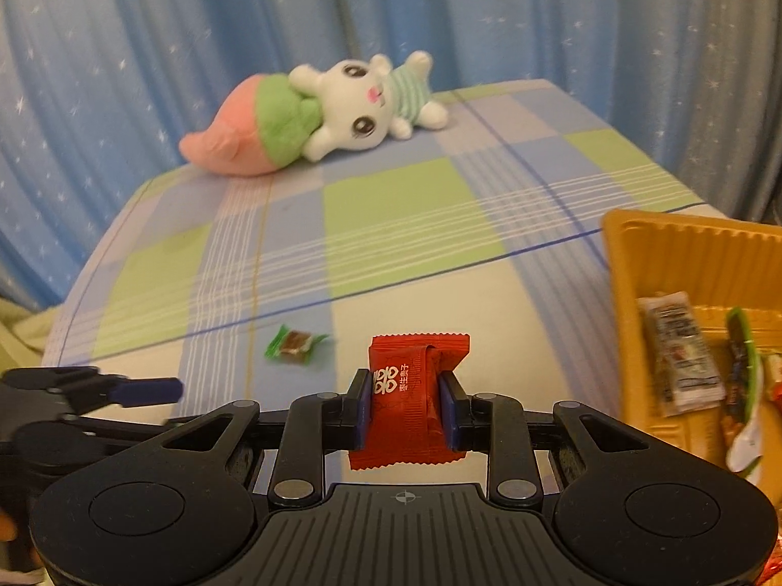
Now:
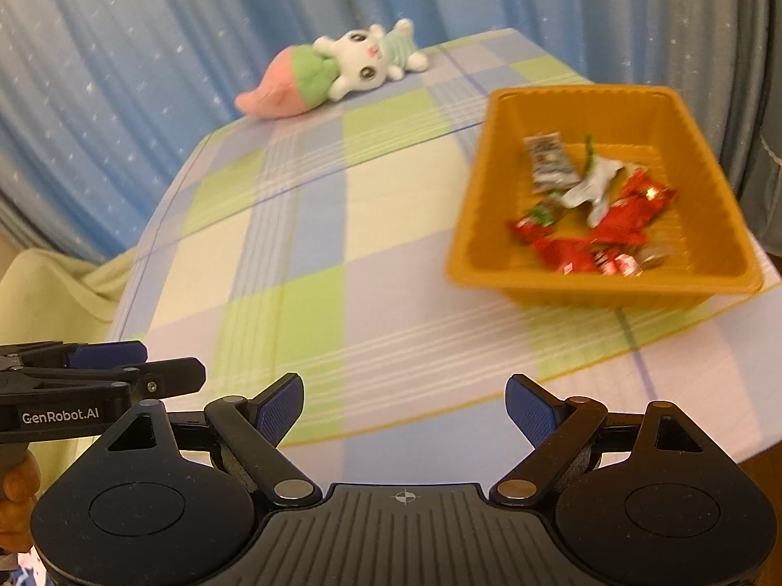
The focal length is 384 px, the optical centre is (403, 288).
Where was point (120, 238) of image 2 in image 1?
[53, 285]
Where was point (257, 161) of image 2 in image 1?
[196, 247]
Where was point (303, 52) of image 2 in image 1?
[274, 85]
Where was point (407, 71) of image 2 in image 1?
[416, 128]
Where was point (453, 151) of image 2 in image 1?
[519, 297]
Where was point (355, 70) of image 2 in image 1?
[346, 121]
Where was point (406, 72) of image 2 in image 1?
[415, 129]
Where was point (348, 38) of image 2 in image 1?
[341, 71]
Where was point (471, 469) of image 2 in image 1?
out of view
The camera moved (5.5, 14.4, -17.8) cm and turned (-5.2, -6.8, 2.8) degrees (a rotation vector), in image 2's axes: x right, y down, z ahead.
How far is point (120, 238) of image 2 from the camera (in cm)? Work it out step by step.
In image 1: (53, 285)
Lens distortion: too large to triangulate
Estimated depth ≈ 108.9 cm
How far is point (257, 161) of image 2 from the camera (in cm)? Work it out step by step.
In image 1: (196, 247)
Lens distortion: too large to triangulate
Estimated depth ≈ 59.9 cm
